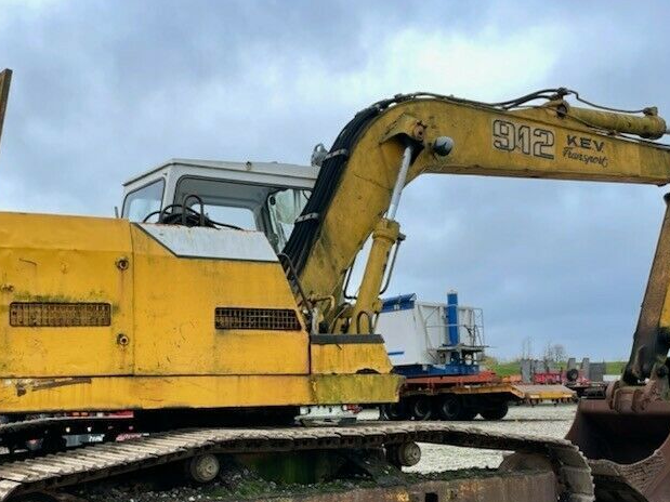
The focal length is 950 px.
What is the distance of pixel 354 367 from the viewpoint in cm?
687

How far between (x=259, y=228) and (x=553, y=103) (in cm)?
353

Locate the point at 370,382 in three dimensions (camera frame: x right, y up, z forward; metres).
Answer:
(0.26, -0.96, 6.90)

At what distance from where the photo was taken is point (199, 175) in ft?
24.3

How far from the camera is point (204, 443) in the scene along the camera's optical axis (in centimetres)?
582

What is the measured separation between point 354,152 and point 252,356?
7.19 feet

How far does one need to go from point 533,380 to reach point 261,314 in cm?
3543

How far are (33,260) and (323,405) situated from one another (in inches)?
89.8

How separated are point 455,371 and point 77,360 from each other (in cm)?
2124

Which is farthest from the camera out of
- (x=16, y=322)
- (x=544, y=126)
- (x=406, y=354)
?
(x=406, y=354)

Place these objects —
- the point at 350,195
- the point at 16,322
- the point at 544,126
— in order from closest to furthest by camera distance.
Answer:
1. the point at 16,322
2. the point at 350,195
3. the point at 544,126

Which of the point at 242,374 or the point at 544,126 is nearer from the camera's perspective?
the point at 242,374

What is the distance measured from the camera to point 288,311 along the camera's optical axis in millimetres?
6695

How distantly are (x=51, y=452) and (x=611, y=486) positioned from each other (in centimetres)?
536

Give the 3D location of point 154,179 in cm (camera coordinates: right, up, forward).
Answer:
(-145, 58, 754)

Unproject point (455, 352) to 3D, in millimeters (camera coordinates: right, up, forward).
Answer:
(3328, -2822, 26510)

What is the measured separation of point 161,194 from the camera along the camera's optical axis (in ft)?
24.1

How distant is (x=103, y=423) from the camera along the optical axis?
6925 millimetres

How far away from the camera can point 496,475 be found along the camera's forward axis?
7.59m

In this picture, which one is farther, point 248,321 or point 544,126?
point 544,126

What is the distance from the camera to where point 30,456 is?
21.2 feet

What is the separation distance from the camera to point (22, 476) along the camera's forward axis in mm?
5295

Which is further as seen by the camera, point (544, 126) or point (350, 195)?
point (544, 126)
